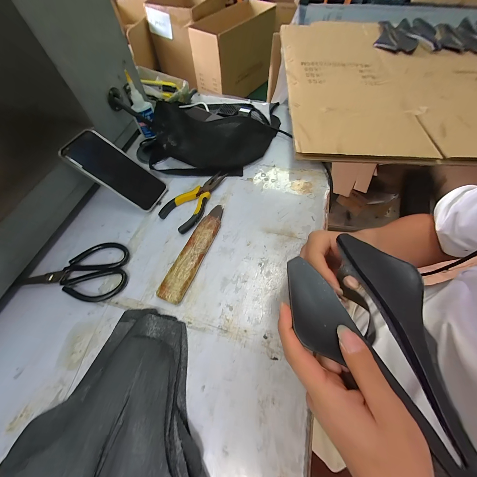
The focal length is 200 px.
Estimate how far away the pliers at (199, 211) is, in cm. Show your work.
Edge pixels: (159, 216), (227, 174)
True size across the line of sight ~ 16.0 cm
Size in pixels = sqrt((227 - 159)**2 + (216 - 174)**2) = 80 px
Depth = focal length * true size / size in pixels = 200 * 16.0 / 80 = 40.0 cm
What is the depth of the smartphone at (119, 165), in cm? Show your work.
Edge pixels: (72, 139), (159, 201)
True size across the line of sight ~ 19.9 cm
Size in pixels = sqrt((159 - 72)**2 + (201 - 139)**2) = 107 px
Depth = focal length * true size / size in pixels = 200 * 19.9 / 107 = 37.2 cm
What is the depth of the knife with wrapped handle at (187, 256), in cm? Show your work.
Edge pixels: (219, 205), (166, 301)
True size across the line of sight ~ 18.8 cm
Size in pixels = sqrt((219 - 166)**2 + (301 - 205)**2) = 110 px
Depth = focal length * true size / size in pixels = 200 * 18.8 / 110 = 34.2 cm
